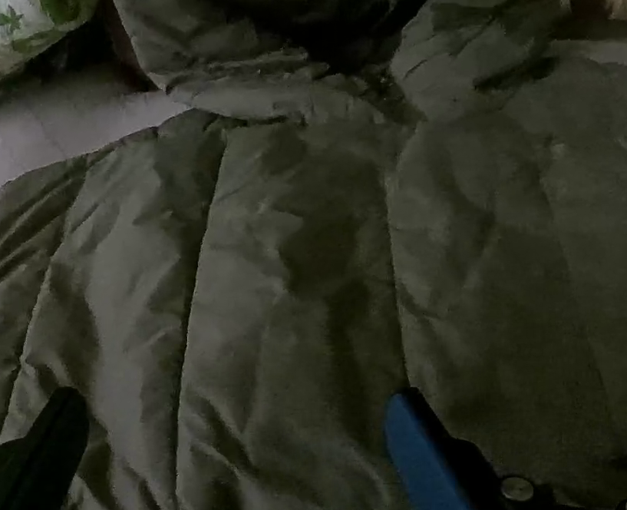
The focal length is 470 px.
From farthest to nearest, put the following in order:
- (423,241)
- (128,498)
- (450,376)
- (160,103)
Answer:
(160,103), (423,241), (450,376), (128,498)

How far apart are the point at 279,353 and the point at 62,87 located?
363mm

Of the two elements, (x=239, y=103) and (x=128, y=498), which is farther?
(x=239, y=103)

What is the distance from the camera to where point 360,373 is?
138 mm

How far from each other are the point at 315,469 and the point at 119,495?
0.060m

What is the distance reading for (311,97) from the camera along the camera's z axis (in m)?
0.249

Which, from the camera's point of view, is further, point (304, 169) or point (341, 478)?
point (304, 169)

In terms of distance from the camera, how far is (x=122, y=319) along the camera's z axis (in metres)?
0.152

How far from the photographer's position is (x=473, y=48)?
253mm

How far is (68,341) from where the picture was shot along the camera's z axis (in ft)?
0.494

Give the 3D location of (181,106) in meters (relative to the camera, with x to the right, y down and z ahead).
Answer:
(-0.100, -0.117, 0.346)

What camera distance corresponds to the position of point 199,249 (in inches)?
6.50

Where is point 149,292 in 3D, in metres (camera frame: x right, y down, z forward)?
(-0.057, 0.013, 0.156)

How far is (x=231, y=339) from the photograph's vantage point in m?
0.142

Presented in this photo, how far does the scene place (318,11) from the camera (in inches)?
10.19

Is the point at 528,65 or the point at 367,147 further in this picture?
the point at 528,65

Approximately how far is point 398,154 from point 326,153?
0.115ft

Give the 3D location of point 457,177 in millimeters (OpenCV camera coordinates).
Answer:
(67, -35, 210)

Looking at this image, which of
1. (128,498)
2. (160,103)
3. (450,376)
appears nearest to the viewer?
(128,498)

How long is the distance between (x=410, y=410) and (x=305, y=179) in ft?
0.363

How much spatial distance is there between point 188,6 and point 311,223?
0.158m

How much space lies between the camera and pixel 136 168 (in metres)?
0.198

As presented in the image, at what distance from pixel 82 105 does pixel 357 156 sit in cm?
27.0
